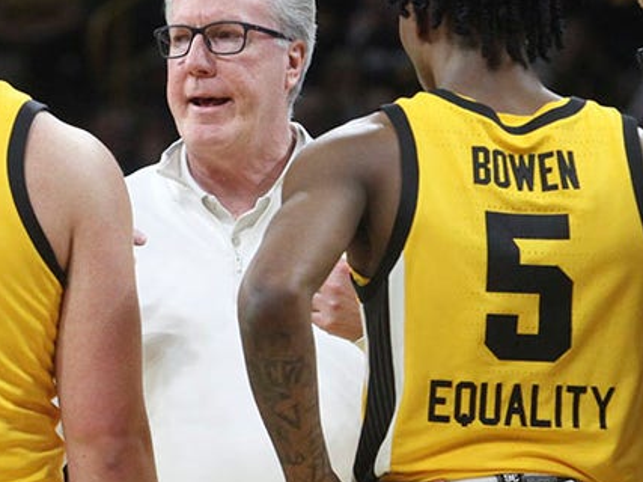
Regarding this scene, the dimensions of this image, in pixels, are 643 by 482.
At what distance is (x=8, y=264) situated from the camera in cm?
689

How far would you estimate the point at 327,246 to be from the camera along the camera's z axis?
7.03 m

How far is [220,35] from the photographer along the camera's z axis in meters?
10.2

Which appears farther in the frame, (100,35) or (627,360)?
(100,35)

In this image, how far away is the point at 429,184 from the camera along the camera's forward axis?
714 cm

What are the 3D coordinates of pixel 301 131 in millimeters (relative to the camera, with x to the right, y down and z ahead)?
(-51, -285, 10578)

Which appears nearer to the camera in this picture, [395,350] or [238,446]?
[395,350]

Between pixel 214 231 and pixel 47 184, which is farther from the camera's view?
pixel 214 231

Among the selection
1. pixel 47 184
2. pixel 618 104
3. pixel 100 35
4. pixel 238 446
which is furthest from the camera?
pixel 100 35

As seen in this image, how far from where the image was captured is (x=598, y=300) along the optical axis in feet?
23.6

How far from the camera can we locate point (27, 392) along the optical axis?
705cm

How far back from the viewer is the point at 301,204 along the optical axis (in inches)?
280

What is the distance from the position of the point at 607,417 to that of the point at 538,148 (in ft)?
1.63

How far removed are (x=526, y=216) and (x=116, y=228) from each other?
2.38 feet

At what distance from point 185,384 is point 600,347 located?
7.80 feet

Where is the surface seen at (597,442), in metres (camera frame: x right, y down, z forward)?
(0.49, 0.36, 7.23)

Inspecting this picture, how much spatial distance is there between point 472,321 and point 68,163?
0.76 meters

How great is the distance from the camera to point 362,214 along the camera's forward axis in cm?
719

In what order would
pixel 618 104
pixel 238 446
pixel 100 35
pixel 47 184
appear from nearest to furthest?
pixel 47 184 → pixel 238 446 → pixel 618 104 → pixel 100 35

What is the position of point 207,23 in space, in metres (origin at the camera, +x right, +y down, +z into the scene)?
(-0.29, -0.55, 10.25)

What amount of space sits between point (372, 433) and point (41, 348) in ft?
2.18

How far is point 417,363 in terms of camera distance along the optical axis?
716cm

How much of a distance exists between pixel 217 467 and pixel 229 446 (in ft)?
0.18
